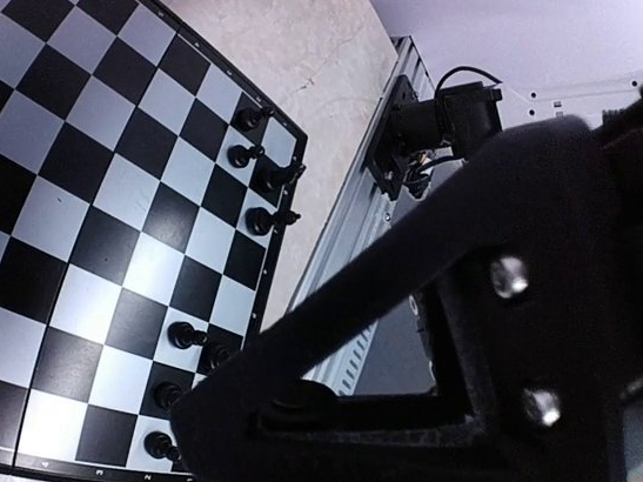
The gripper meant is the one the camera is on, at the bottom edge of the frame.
* **claw alignment to the board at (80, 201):** Left by 10.3 cm and up by 3.3 cm
* **finger-to-black pawn at (182, 334) gap:** 14.7 cm
* **the board depth along approach from fingertips:** 11.9 cm
